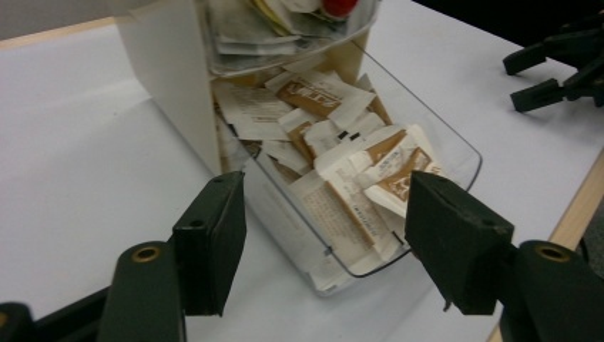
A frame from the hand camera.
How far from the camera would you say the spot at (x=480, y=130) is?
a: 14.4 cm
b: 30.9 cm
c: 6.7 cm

b

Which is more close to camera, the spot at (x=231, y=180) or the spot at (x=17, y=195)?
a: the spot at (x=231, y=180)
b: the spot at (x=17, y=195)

a

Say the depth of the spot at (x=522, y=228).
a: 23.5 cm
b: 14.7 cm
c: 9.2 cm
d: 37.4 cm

a

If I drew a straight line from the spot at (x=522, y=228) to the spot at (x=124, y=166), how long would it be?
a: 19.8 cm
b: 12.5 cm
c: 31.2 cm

c

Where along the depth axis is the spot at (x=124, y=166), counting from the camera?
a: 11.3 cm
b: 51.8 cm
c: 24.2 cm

c

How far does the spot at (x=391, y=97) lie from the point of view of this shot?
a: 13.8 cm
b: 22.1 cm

b

